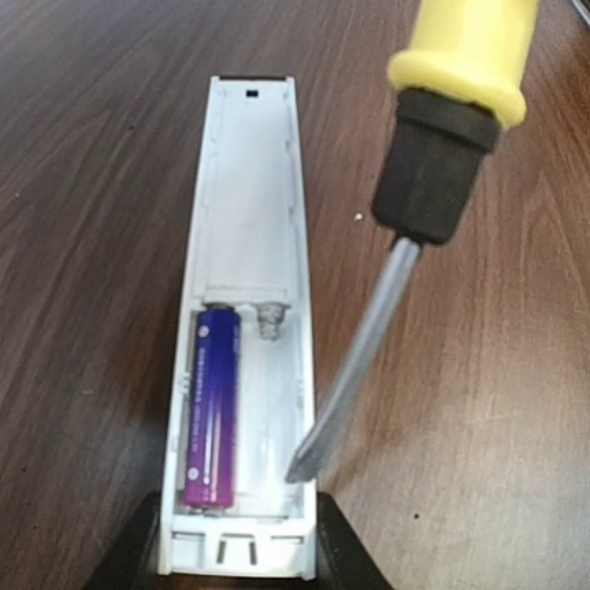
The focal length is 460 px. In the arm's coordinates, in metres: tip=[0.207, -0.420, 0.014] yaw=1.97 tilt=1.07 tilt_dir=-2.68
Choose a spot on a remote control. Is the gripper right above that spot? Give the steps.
Remote control: pixel (251, 193)
Where the gripper would land: (236, 514)
Error right in the picture ≈ 0.007 m
Error up in the picture ≈ 0.076 m
Picture right, in the arm's axes = (cos(yaw), sin(yaw)) = (cos(1.97), sin(1.97)) = (-0.389, 0.921)
Picture up, in the arm's axes = (-sin(yaw), cos(yaw)) = (-0.921, -0.389)
Move = error right × picture right + error up × picture up = 0.007 × (-0.389, 0.921) + 0.076 × (-0.921, -0.389) = (-0.073, -0.023) m
Target = tip + move = (0.207, -0.420) + (-0.073, -0.023) = (0.134, -0.443) m
Distance to move = √((-0.073)² + (-0.023)²) = 0.077 m
Lined up (within 0.02 m)? 0.077 ≥ 0.02, so no
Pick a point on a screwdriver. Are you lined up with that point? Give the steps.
Screwdriver: pixel (464, 56)
Where the gripper would land: (236, 514)
Error right in the picture ≈ 0.036 m
Error up in the picture ≈ 0.035 m
Picture right, in the arm's axes = (cos(yaw), sin(yaw)) = (cos(1.97), sin(1.97)) = (-0.389, 0.921)
Picture up, in the arm's axes = (-sin(yaw), cos(yaw)) = (-0.921, -0.389)
Move = error right × picture right + error up × picture up = 0.036 × (-0.389, 0.921) + 0.035 × (-0.921, -0.389) = (-0.046, 0.020) m
Target = tip + move = (0.207, -0.420) + (-0.046, 0.020) = (0.161, -0.400) m
Distance to move = √((-0.046)² + 0.020²) = 0.050 m
Lined up (within 0.02 m)? 0.050 ≥ 0.02, so no
